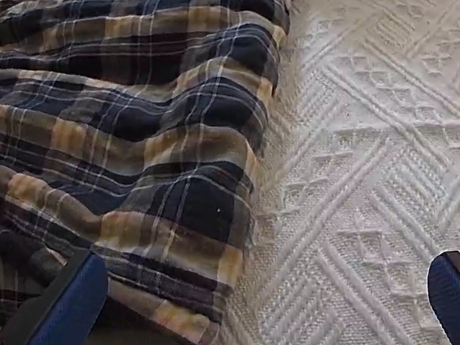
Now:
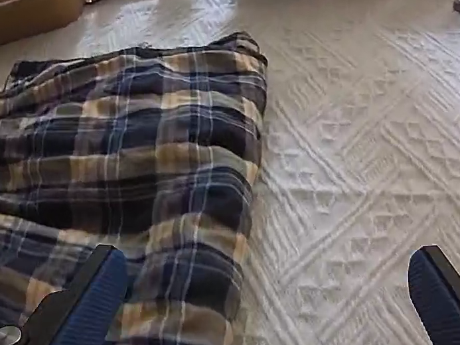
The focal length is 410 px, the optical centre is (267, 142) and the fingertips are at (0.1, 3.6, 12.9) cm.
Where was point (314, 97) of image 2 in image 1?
[401, 30]
